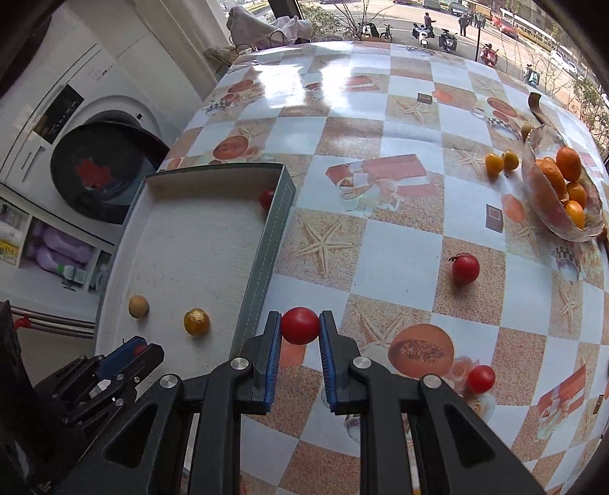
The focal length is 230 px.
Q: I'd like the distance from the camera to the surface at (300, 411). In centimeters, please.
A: 15.5 centimeters
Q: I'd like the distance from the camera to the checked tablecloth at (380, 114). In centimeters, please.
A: 21.8 centimeters
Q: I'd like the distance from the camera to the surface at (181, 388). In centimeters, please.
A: 6.2 centimeters
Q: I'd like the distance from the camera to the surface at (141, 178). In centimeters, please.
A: 73.5 centimeters
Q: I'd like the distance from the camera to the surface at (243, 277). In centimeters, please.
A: 19.9 centimeters
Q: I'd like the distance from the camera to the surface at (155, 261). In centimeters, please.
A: 23.7 centimeters
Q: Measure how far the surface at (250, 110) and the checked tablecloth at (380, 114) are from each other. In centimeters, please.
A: 18.2 centimeters
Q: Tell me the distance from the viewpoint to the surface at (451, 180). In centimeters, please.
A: 17.5 centimeters
